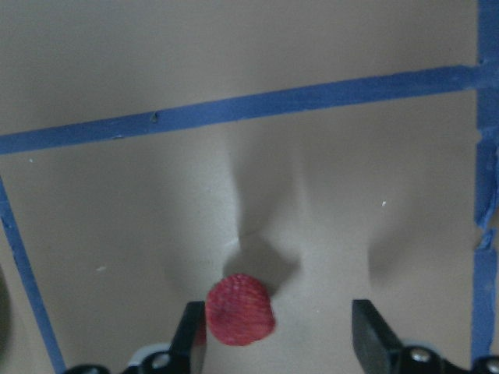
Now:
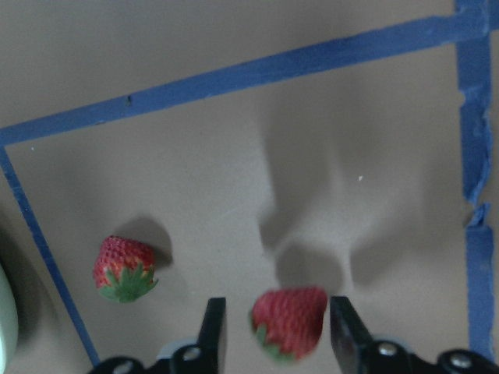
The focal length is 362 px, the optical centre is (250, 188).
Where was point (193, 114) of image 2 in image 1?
[224, 135]
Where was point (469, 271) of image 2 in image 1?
[475, 290]
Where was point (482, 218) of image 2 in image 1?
[489, 242]
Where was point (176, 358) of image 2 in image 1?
on the gripper
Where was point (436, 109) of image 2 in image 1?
[456, 144]
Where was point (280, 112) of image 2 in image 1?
[313, 138]
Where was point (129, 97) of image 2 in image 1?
[156, 113]
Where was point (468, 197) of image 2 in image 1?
[478, 223]
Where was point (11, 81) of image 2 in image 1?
[17, 87]
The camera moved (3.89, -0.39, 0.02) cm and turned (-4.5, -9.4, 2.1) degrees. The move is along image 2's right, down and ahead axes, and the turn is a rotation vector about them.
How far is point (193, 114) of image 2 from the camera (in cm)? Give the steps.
In image 1: (224, 135)
Lens distortion: small
Without the rotation = (224, 135) rotated by (4.5, 9.4, -2.1) degrees = (281, 105)
Disparity in x = 281 - 193 = 88 px
Pixels from centre = 281 - 250 = 31 px
Depth = (focal length * move right - pixels from centre * move ahead) / disparity = (362 * 3.89 - 31 * 0.02) / 88 = (1408.18 - 0.62) / 88 = 1407.56 / 88 = 16.0 cm
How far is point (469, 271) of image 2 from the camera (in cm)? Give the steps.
In image 1: (475, 290)
Lens distortion: small
Without the rotation = (475, 290) rotated by (4.5, 9.4, -2.1) degrees = (566, 261)
Disparity in x = 566 - 469 = 97 px
Pixels from centre = 566 - 250 = 316 px
Depth = (focal length * move right - pixels from centre * move ahead) / disparity = (362 * 3.89 - 316 * 0.02) / 97 = (1408.18 - 6.32) / 97 = 1401.86 / 97 = 14.5 cm
